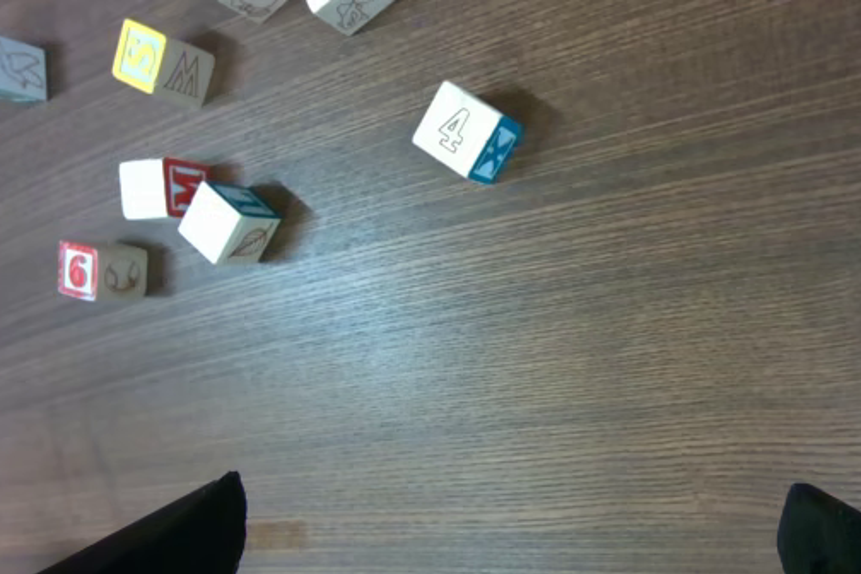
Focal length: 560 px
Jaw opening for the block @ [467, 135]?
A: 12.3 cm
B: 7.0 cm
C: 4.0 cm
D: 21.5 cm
C
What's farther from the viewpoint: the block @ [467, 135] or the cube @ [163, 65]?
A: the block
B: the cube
B
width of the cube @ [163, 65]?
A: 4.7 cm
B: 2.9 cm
B
